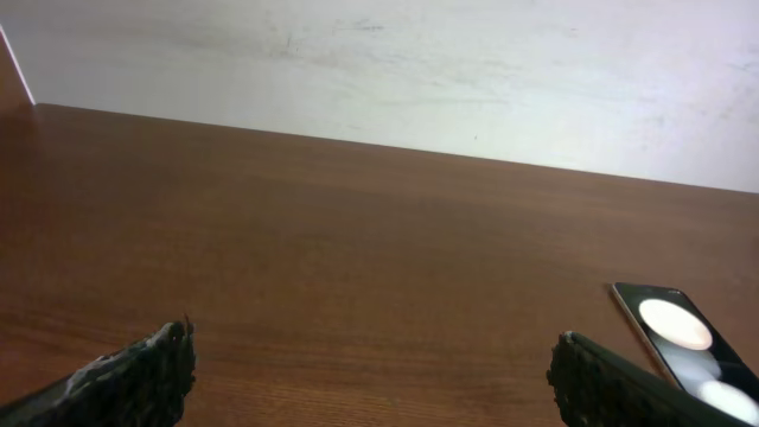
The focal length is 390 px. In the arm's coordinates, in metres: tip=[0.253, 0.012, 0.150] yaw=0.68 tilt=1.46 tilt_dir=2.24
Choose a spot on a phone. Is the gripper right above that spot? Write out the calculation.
Phone: pixel (682, 344)
Spot straight below the gripper: below the image
Offset right in the image ≈ 0.272 m
Offset up in the image ≈ 0.153 m
Image right, in the arm's axes = (cos(yaw), sin(yaw)) = (cos(0.68), sin(0.68)) = (0.778, 0.629)
Image up, in the arm's axes = (-sin(yaw), cos(yaw)) = (-0.629, 0.778)
Move = offset right × image right + offset up × image up = 0.272 × (0.778, 0.629) + 0.153 × (-0.629, 0.778) = (0.115, 0.290) m
New position = tip + move = (0.253, 0.012) + (0.115, 0.290) = (0.368, 0.302) m
Length of the move = √(0.115² + 0.290²) = 0.312 m
Lined up (within 0.02 m)? 0.312 ≥ 0.02, so no
